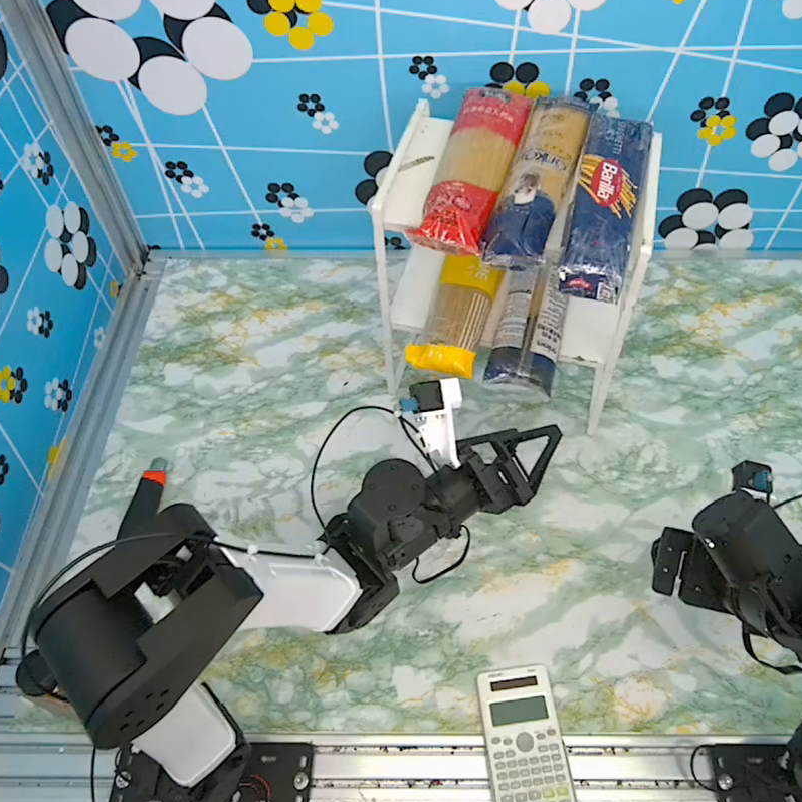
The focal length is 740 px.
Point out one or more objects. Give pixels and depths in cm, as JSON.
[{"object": "blue Barilla pasta box", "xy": [614, 174], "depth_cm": 78.4}, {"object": "clear grey spaghetti bag", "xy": [529, 330], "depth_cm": 88.1}, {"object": "red spaghetti bag", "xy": [457, 213], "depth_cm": 74.2}, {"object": "yellow pasta bag", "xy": [470, 283], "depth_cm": 93.0}, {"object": "blue clear spaghetti bag", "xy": [527, 226], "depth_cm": 73.8}, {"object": "white calculator", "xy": [528, 765], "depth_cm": 74.9}]
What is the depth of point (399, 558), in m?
0.698
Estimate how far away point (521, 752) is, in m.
0.757
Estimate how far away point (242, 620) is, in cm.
48.3
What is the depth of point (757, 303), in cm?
115.9
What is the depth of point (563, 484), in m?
0.961
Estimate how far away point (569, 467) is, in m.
0.982
